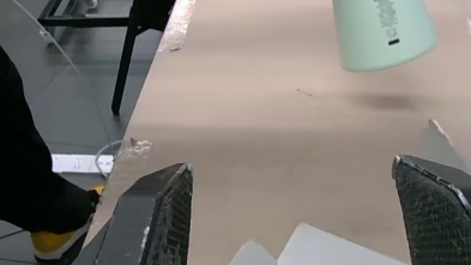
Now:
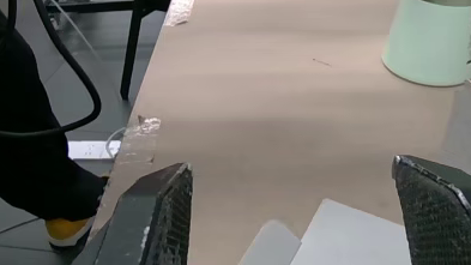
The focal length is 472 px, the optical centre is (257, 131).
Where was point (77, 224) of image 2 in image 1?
[63, 237]
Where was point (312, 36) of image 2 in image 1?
[297, 67]
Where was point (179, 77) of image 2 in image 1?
[170, 102]
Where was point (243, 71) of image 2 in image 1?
[231, 98]
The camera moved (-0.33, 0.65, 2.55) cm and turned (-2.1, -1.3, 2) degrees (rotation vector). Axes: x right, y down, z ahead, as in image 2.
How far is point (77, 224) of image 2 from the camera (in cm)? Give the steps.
In image 1: (63, 237)
Lens distortion: small
Corrected for the turn = (63, 237) rotated by (2.1, 1.3, -2) degrees = (80, 225)
Disparity in x = 80 − 77 = 3 px, too small to triangulate
Depth ≈ 109.5 cm
